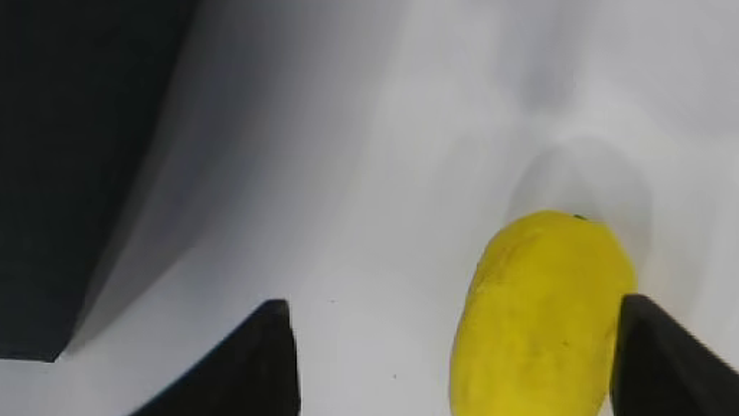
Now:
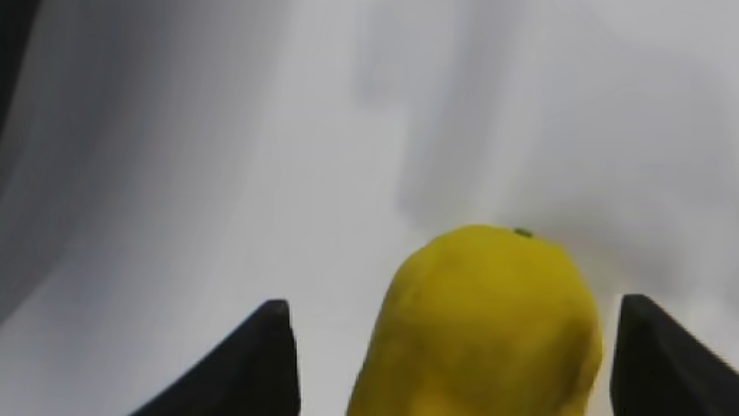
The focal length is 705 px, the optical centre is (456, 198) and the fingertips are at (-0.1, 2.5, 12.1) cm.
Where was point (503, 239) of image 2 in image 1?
[565, 223]
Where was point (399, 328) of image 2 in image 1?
[490, 284]
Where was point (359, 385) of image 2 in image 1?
[464, 317]
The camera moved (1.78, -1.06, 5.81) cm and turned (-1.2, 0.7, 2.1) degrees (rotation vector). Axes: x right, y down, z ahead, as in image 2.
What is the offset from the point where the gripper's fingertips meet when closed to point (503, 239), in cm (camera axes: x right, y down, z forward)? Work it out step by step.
In image 1: (565, 223)
Lens distortion: small
With the camera's turn undone = (565, 223) rotated by (1.2, -0.7, -2.1) degrees = (557, 204)
Parallax in x = 557 - 503 = 54 px
Pixels from centre = 557 - 456 = 101 px
Depth = (focal length * move right - pixels from centre * move ahead) / parallax = (705 * 1.78 - 101 * 5.81) / 54 = (1254.9 - 586.81) / 54 = 668.09 / 54 = 12.4 cm
Right of the camera = (x - centre x) * depth / focal length = (503 - 456) * 12.4 / 705 = 0.8 cm
Down from the camera = (y - centre y) * depth / focal length = (239 - 198) * 12.4 / 705 = 0.7 cm
From the fingertips = (right, down, depth) - fingertips = (0.8, 0.7, 12.4) - (-0.1, 2.5, 12.1) = (0.9, -1.8, 0.3) cm
Between the fingers? maybe
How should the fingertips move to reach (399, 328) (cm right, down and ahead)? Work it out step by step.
In image 1: (490, 284)
Lens distortion: small
With the camera's turn undone = (490, 284) rotated by (1.2, -0.7, -2.1) degrees = (484, 268)
Parallax in x = 484 - 399 = 85 px
Pixels from centre = 484 - 456 = 28 px
Depth = (focal length * move right - pixels from centre * move ahead) / parallax = (705 * 1.78 - 28 * 5.81) / 85 = (1254.9 - 162.68) / 85 = 1092.22 / 85 = 12.8 cm
Right of the camera = (x - centre x) * depth / focal length = (399 - 456) * 12.8 / 705 = -1.0 cm
Down from the camera = (y - centre y) * depth / focal length = (328 - 198) * 12.8 / 705 = 2.4 cm
From the fingertips = (right, down, depth) - fingertips = (-1.0, 2.4, 12.8) - (-0.1, 2.5, 12.1) = (-0.9, -0.1, 0.7) cm
Between the fingers? maybe
